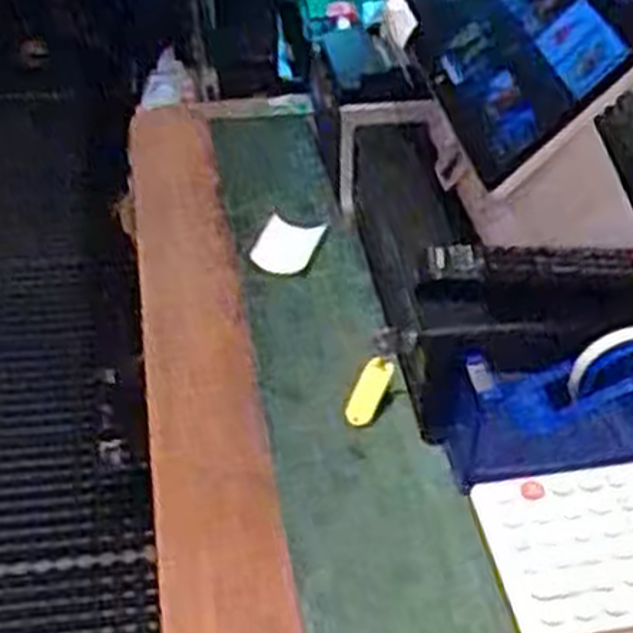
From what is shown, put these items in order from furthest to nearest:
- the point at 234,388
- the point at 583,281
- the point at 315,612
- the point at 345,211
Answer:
the point at 345,211, the point at 234,388, the point at 583,281, the point at 315,612

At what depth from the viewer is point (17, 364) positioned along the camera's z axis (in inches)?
88.14

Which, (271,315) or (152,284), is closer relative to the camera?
(271,315)

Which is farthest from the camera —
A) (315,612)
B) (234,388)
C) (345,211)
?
(345,211)

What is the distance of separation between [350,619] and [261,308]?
340 mm

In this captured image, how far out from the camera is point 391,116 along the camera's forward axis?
40.23 inches

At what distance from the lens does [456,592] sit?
704 mm

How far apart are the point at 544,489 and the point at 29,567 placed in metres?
1.293

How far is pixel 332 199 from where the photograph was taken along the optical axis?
108.9 cm

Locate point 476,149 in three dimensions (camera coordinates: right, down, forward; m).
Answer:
(0.118, -0.123, 0.852)

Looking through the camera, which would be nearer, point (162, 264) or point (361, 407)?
point (361, 407)

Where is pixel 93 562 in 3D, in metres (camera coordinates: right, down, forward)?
(-0.361, 0.399, 1.853)

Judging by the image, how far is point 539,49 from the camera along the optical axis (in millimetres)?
755

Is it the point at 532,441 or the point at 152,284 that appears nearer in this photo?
the point at 532,441

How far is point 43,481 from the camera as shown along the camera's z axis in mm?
1973

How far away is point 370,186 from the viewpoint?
103.7 cm

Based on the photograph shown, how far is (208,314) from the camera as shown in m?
0.998

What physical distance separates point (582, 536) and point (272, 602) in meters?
0.200

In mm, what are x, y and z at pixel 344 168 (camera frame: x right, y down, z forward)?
(25, -133, 1047)

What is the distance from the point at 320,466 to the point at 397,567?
12.0cm

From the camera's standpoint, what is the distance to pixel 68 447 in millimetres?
1971

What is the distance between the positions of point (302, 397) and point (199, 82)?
3.717 ft

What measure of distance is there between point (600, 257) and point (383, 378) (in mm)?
179
